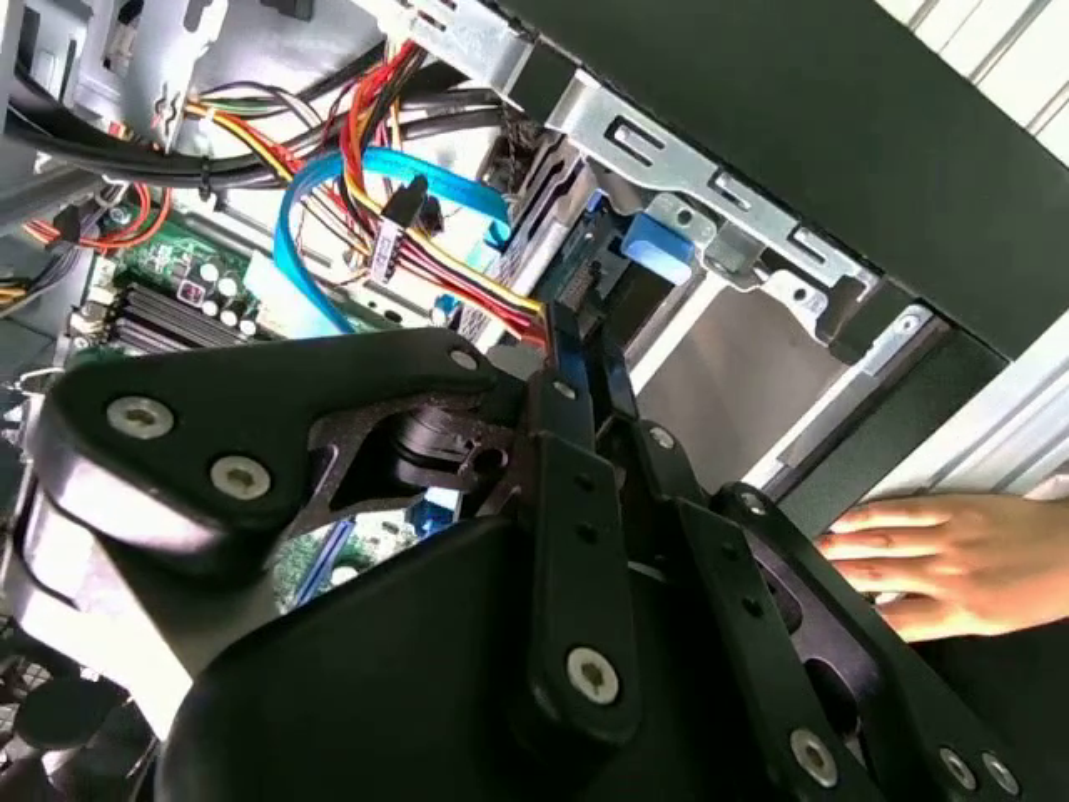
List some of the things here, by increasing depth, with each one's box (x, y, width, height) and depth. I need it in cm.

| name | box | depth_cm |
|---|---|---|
| black cable | [8, 67, 107, 80] | 17.8 |
| black cable | [403, 87, 98, 25] | 21.5 |
| black cable | [401, 109, 103, 33] | 21.9 |
| black cable | [5, 114, 272, 75] | 23.0 |

